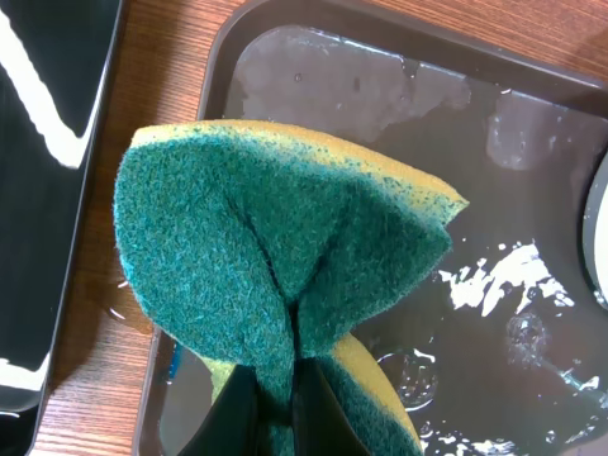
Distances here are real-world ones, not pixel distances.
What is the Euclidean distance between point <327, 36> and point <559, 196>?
about 17.6 cm
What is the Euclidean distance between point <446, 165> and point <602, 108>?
about 10.4 cm
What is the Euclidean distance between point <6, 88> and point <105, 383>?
about 16.5 cm
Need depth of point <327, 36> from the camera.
about 22.0 cm
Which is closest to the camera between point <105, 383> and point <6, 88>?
point <6, 88>
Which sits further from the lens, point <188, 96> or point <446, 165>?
point <446, 165>
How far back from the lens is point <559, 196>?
about 26.6 cm
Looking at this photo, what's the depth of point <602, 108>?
about 25.8 cm
